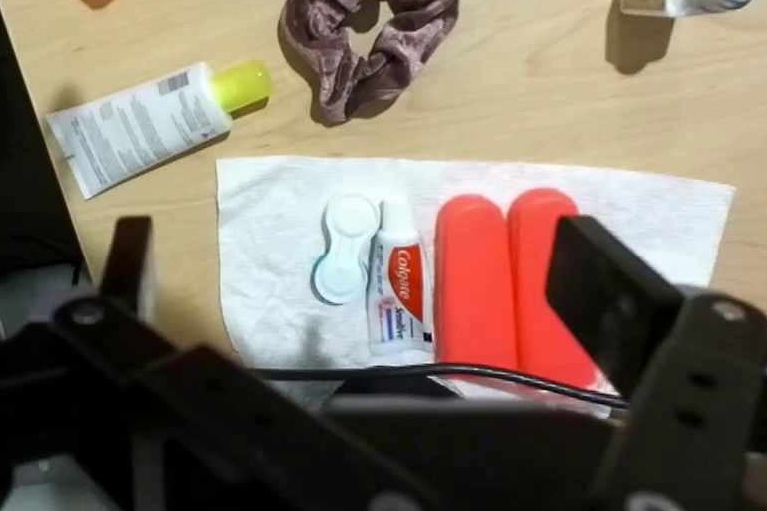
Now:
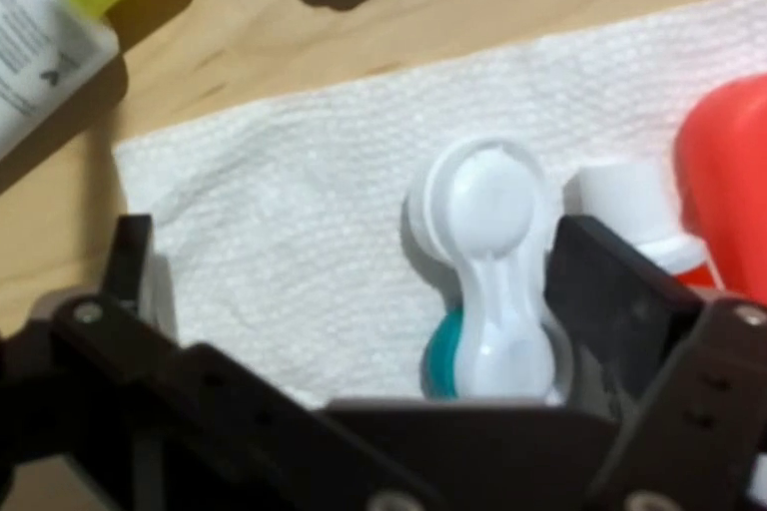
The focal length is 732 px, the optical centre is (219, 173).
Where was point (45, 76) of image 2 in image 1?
[202, 134]
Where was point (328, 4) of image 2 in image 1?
[321, 123]
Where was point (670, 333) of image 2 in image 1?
on the gripper
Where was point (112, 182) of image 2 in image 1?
[214, 173]
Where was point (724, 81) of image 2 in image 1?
[464, 192]
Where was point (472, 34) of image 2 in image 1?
[375, 149]
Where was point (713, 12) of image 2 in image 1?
[468, 165]
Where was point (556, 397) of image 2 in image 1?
[367, 295]
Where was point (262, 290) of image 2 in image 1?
[264, 230]
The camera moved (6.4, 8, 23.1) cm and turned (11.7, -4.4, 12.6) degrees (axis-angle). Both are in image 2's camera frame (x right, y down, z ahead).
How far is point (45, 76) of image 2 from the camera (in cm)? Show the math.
Match in image 1: (202, 134)
Lens distortion: small
Without the rotation = (202, 134) rotated by (-11.7, 4.4, -12.6) degrees = (266, 282)
Parallax in x = 266 − 45 = 221 px
Pixels from centre = 266 − 219 = 47 px
Depth = (focal length × move right − pixels from centre × move ahead) ÷ parallax = (732 × 6.4 − 47 × 23.1) ÷ 221 = (4684.8 − 1085.7) ÷ 221 = 3599.1 ÷ 221 = 16.3 cm
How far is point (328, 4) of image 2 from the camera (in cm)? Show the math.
Match in image 1: (321, 123)
Lens distortion: small
Without the rotation = (321, 123) rotated by (-11.7, 4.4, -12.6) degrees = (382, 245)
Parallax in y = 245 − 4 = 241 px
Pixels from centre = 245 − 173 = 72 px
Depth = (focal length × move down − pixels from centre × move ahead) ÷ parallax = (732 × 8 − 72 × 23.1) ÷ 241 = (5856 − 1663.2) ÷ 241 = 4192.8 ÷ 241 = 17.4 cm
